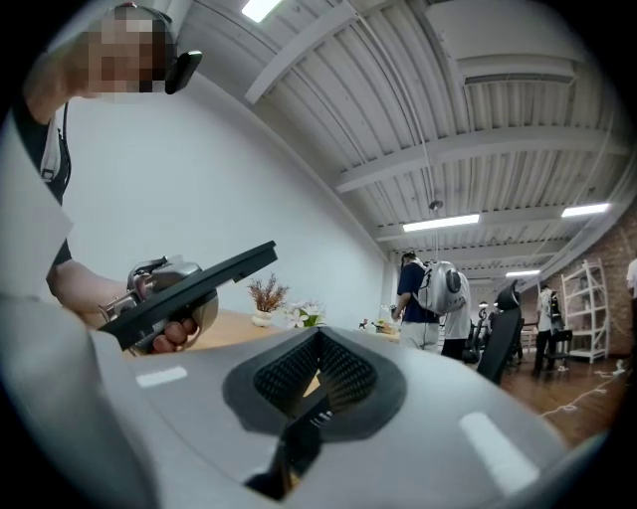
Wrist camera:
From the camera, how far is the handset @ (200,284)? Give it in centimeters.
That's 10.1 centimeters.
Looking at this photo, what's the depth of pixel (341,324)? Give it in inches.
Depth: 90.5 inches.
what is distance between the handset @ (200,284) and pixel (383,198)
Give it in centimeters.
286.1 centimeters
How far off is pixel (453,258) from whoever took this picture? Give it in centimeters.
Looks like 311.2 centimeters.
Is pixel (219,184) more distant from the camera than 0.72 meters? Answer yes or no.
yes
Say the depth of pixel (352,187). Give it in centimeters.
208.8 centimeters or so.
